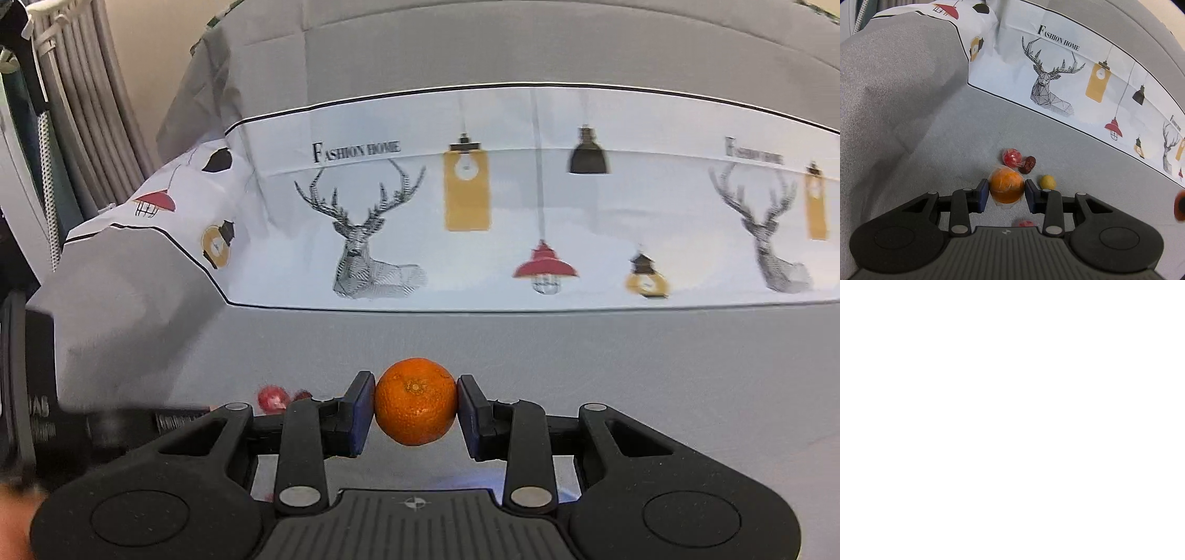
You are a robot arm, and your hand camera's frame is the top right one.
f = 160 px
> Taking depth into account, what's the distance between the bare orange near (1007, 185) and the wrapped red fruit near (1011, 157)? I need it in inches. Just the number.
4.2
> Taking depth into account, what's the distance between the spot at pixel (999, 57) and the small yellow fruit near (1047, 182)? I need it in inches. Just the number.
13.8
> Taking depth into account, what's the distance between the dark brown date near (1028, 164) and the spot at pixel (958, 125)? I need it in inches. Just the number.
5.6
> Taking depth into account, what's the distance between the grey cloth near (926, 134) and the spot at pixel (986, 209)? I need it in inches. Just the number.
6.2
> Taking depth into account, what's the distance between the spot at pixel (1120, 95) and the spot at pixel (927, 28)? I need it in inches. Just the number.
20.6
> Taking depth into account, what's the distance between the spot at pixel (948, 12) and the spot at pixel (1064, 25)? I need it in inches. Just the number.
11.7
